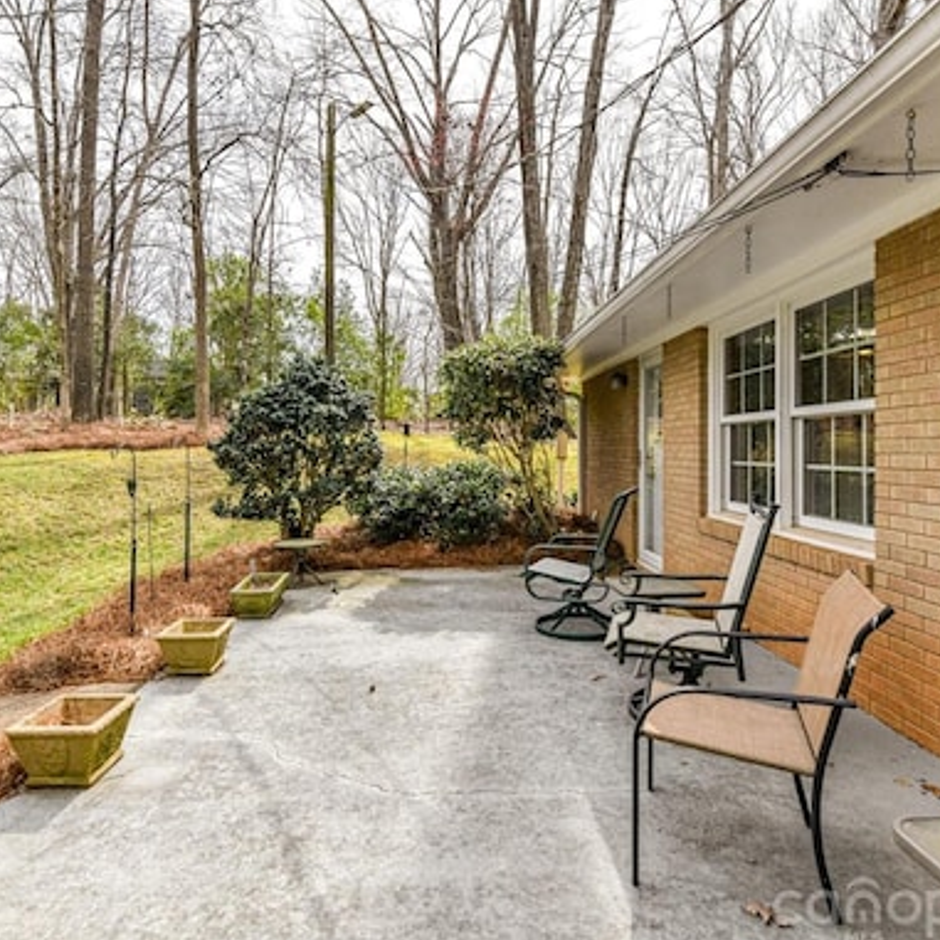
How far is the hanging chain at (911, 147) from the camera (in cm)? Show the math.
Opposite edges: (913, 108), (909, 178)
Actual size ≈ 24.7 cm
Apparent size = sqrt((913 - 909)^2 + (178 - 108)^2) = 70 px
Focal length ≈ 700 px
Distance from the camera = focal length * actual size / apparent size = 700 * 24.7 / 70 = 247.0 cm
